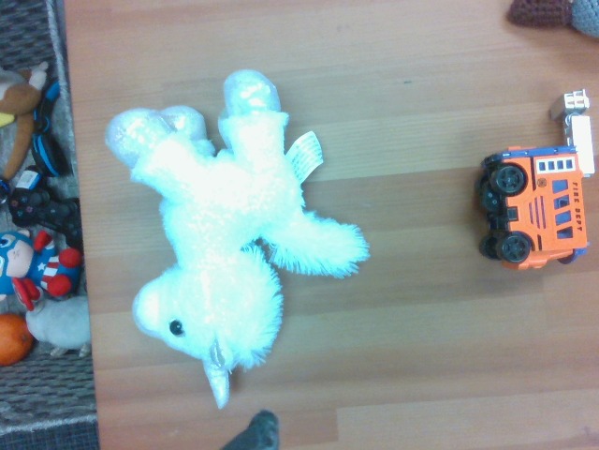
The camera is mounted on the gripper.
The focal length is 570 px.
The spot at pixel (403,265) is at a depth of 43.2 cm.
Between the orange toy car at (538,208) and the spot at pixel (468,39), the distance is 14.3 cm.
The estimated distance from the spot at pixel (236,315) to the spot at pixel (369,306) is 10.6 cm.
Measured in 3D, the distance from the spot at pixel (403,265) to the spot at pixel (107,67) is 27.4 cm.
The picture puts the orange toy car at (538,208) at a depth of 38.0 cm.
